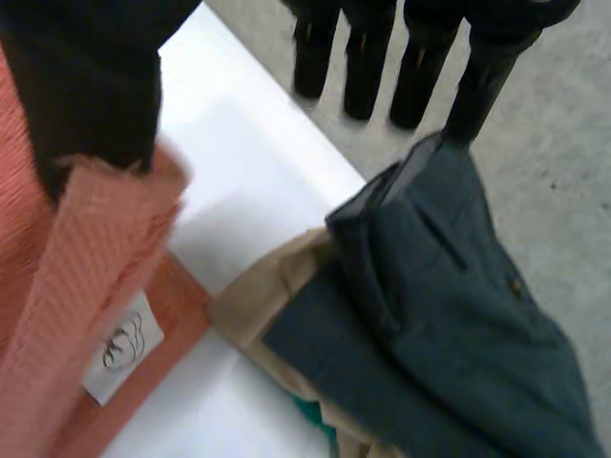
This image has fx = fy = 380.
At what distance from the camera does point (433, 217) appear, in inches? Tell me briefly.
The z-distance from the camera to point (433, 217) is 7.5 inches.
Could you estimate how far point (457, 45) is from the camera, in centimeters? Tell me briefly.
The camera sees point (457, 45) at a depth of 51.8 centimeters.
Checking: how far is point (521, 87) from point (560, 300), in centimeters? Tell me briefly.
From point (521, 87) to point (560, 300) it is 34.8 centimeters.
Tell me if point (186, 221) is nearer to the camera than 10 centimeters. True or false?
false
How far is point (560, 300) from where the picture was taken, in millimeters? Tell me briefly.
Point (560, 300) appears at a camera distance of 609 millimeters.
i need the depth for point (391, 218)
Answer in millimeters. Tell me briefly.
From the viewpoint of this photo, point (391, 218) is 168 millimeters away.
